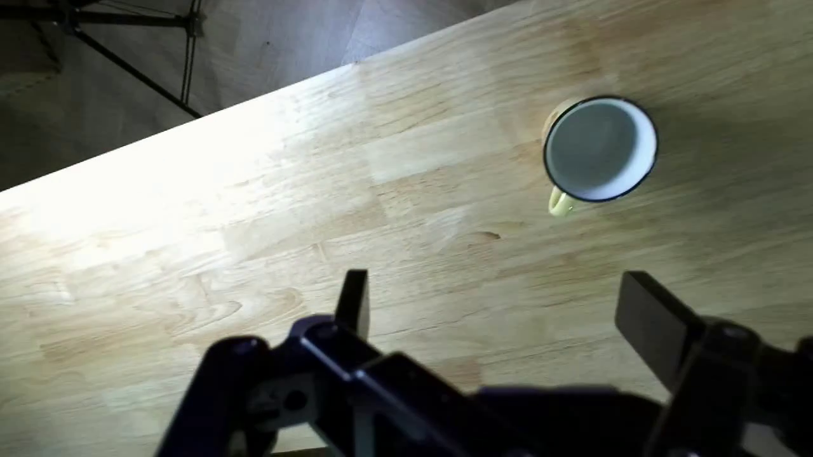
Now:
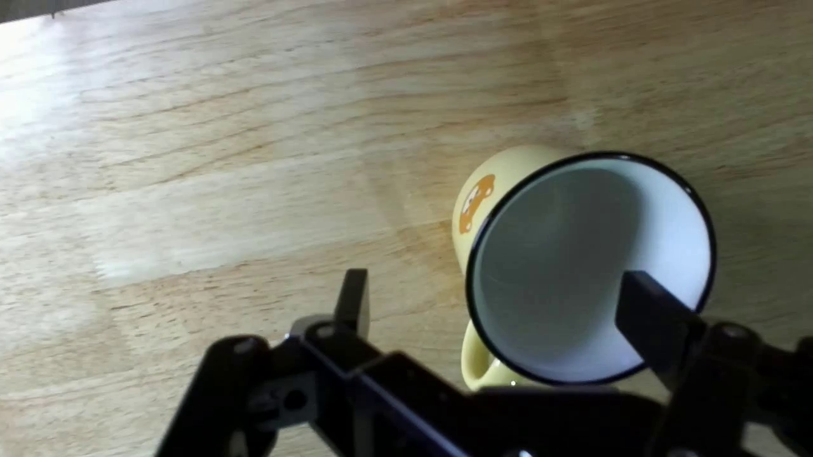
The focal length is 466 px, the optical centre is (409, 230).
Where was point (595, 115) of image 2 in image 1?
[617, 75]
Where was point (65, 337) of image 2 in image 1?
[357, 210]
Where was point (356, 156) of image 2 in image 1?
[491, 110]
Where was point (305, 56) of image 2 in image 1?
[465, 65]
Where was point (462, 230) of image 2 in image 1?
[543, 139]
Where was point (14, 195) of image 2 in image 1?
[338, 143]
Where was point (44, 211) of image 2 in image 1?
[350, 150]
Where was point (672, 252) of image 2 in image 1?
[644, 140]
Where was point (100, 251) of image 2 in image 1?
[373, 167]
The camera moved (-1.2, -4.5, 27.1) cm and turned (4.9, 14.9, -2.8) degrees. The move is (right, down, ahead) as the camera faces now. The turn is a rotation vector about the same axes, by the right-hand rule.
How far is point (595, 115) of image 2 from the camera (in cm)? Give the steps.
In image 1: (617, 75)
Lens distortion: small
Without the rotation = (617, 75) rotated by (-4.9, -14.9, 2.8) degrees = (487, 135)
Shift in x = 487 - 595 = -108 px
Pixels from centre = 487 - 409 = 78 px
Depth = (focal length · move right - pixels from centre · move ahead) / shift = (466 · (-1.2) - 78 · 27.1) / (-108) = (-559.2 - 2113.8) / (-108) = -2673 / (-108) = 24.8 cm
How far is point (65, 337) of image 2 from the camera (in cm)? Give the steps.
In image 1: (357, 210)
Lens distortion: small
Without the rotation = (357, 210) rotated by (-4.9, -14.9, 2.8) degrees = (228, 244)
Shift in x = 228 - 65 = 163 px
Pixels from centre = 228 - 409 = -181 px
Depth = (focal length · move right - pixels from centre · move ahead) / shift = (466 · (-1.2) - (-181) · 27.1) / 163 = (-559.2 - (-4905.1)) / 163 = 4345.9 / 163 = 26.7 cm
